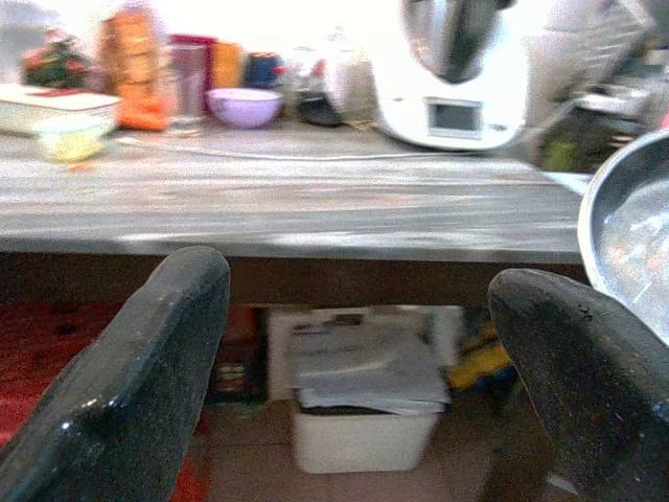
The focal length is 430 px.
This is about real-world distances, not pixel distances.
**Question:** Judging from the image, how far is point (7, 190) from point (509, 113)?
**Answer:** 765 mm

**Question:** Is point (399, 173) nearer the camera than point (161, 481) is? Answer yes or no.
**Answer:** No

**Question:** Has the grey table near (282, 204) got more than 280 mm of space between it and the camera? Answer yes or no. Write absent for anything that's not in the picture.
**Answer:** Yes

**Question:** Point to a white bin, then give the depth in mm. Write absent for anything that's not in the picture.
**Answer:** (364, 442), 869 mm

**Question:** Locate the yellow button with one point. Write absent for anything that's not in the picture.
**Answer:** absent

